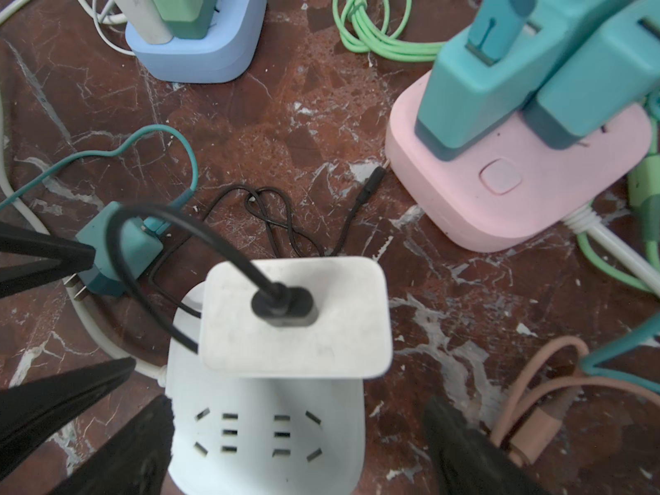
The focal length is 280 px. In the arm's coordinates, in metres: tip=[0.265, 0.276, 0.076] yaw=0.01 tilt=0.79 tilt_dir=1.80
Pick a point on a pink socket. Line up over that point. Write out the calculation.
Pink socket: at (530, 193)
Going straight down, the gripper lands at: (308, 390)
Gap right in the picture ≈ 0.108 m
Gap up in the picture ≈ 0.082 m
Picture right, in the arm's axes = (cos(yaw), sin(yaw)) = (cos(0.01), sin(0.01)) = (1.000, 0.010)
Picture up, in the arm's axes = (-sin(yaw), cos(yaw)) = (-0.010, 1.000)
Move = gap right × picture right + gap up × picture up = 0.108 × (1.000, 0.010) + 0.082 × (-0.010, 1.000) = (0.107, 0.083) m
Goal = tip + move = (0.265, 0.276) + (0.107, 0.083) = (0.372, 0.359) m
Length of the move = √(0.107² + 0.083²) = 0.135 m
Lined up before the move (within 0.02 m)? 0.135 ≥ 0.02, so no
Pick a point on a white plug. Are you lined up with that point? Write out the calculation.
White plug: at (346, 330)
Going straight down, the gripper lands at: (308, 390)
Gap right in the picture ≈ 0.020 m
Gap up in the picture ≈ 0.023 m
Picture right, in the arm's axes = (cos(yaw), sin(yaw)) = (cos(0.01), sin(0.01)) = (1.000, 0.010)
Picture up, in the arm's axes = (-sin(yaw), cos(yaw)) = (-0.010, 1.000)
Move = gap right × picture right + gap up × picture up = 0.020 × (1.000, 0.010) + 0.023 × (-0.010, 1.000) = (0.020, 0.023) m
Goal = tip + move = (0.265, 0.276) + (0.020, 0.023) = (0.285, 0.299) m
Length of the move = √(0.020² + 0.023²) = 0.030 m
Lined up (within 0.02 m)? 0.030 ≥ 0.02, so no
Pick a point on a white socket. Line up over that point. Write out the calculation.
White socket: at (265, 458)
Going straight down, the gripper lands at: (308, 390)
Gap right in the picture ≈ -0.020 m
Gap up in the picture ≈ -0.026 m
Picture right, in the arm's axes = (cos(yaw), sin(yaw)) = (cos(0.01), sin(0.01)) = (1.000, 0.010)
Picture up, in the arm's axes = (-sin(yaw), cos(yaw)) = (-0.010, 1.000)
Move = gap right × picture right + gap up × picture up = -0.020 × (1.000, 0.010) + (-0.026) × (-0.010, 1.000) = (-0.020, -0.026) m
Goal = tip + move = (0.265, 0.276) + (-0.020, -0.026) = (0.245, 0.250) m
Length of the move = √((-0.020)² + (-0.026)²) = 0.033 m
Lined up before the move (within 0.02 m)? 0.033 ≥ 0.02, so no
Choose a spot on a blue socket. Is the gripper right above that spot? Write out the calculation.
Blue socket: at (200, 56)
Going straight down, the gripper lands at: (308, 390)
Gap right in the picture ≈ -0.073 m
Gap up in the picture ≈ 0.204 m
Picture right, in the arm's axes = (cos(yaw), sin(yaw)) = (cos(0.01), sin(0.01)) = (1.000, 0.010)
Picture up, in the arm's axes = (-sin(yaw), cos(yaw)) = (-0.010, 1.000)
Move = gap right × picture right + gap up × picture up = -0.073 × (1.000, 0.010) + 0.204 × (-0.010, 1.000) = (-0.075, 0.203) m
Goal = tip + move = (0.265, 0.276) + (-0.075, 0.203) = (0.190, 0.479) m
Length of the move = √((-0.075)² + 0.203²) = 0.216 m
Lined up (within 0.02 m)? 0.216 ≥ 0.02, so no
